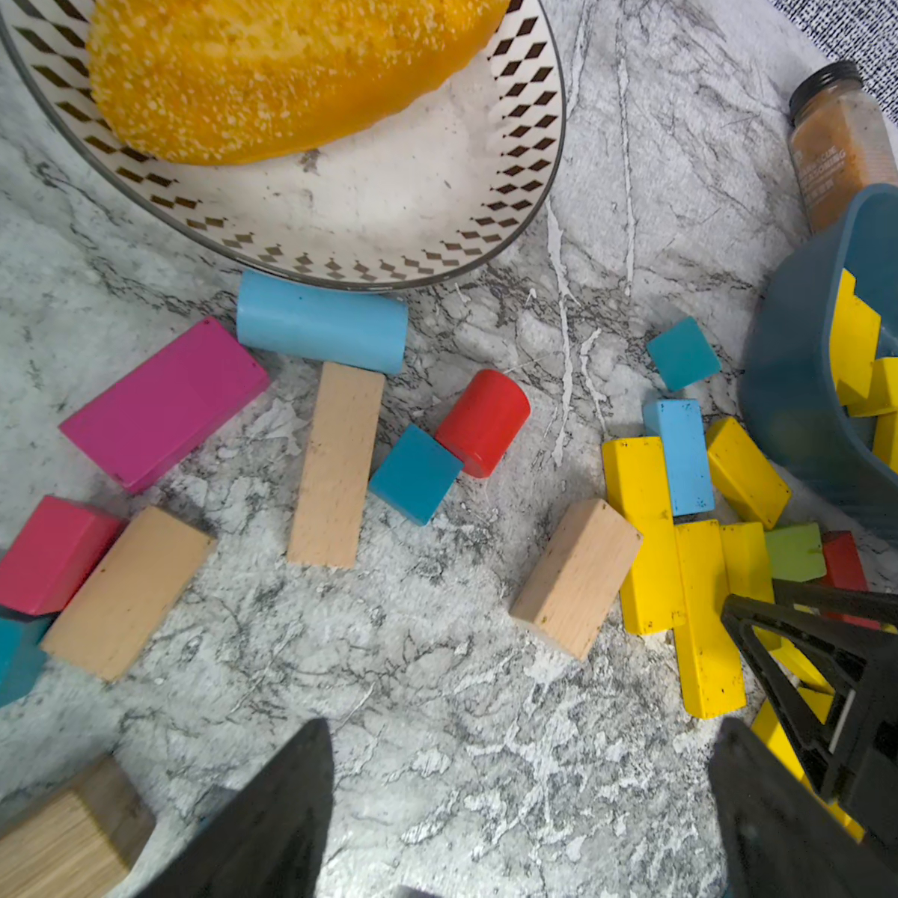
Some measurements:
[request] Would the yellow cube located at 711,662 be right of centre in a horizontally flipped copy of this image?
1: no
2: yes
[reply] 1
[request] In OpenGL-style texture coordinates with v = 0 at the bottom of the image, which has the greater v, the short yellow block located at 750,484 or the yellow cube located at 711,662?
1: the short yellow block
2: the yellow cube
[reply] 1
